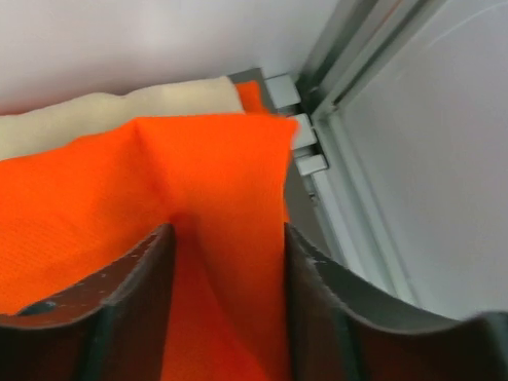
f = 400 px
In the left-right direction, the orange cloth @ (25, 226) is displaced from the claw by 6.7 centimeters to the left.
